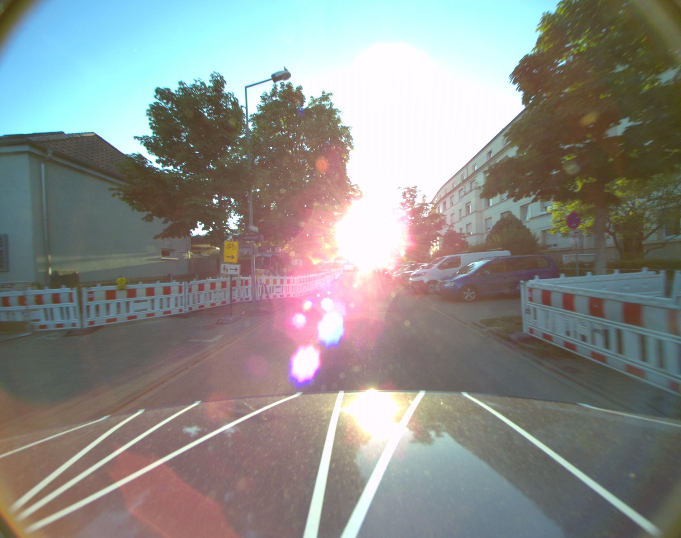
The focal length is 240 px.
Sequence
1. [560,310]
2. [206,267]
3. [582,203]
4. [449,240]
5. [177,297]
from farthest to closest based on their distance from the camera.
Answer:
[449,240] → [206,267] → [177,297] → [582,203] → [560,310]

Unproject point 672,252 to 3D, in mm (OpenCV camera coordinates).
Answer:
(17469, -1015, 12629)

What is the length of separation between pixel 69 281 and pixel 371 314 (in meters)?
12.2

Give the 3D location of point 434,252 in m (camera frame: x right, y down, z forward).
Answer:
(13.16, -2.65, 33.82)

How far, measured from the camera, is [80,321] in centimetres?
799

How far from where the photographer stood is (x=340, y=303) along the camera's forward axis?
10.5 meters

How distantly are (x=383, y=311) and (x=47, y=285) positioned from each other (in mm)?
12488

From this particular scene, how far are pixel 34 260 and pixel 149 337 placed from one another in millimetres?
7318

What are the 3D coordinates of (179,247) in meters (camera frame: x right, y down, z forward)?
(-10.93, -1.66, 16.12)

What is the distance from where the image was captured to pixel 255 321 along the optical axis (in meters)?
7.52

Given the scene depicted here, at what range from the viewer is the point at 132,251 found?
1259cm

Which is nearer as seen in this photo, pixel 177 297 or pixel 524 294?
pixel 524 294

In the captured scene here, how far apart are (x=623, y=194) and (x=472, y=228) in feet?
82.8

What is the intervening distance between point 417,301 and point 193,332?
27.2 feet

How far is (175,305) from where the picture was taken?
10097 mm

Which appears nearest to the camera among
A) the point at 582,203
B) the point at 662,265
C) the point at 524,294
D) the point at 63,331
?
the point at 524,294

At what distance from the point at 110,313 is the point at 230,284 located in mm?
4947

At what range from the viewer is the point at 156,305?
10770 millimetres

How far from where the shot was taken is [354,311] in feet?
27.8

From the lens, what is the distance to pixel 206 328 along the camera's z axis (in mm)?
6717

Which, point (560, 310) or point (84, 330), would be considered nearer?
point (560, 310)

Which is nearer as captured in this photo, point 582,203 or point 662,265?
point 582,203

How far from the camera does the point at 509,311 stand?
7.23 m
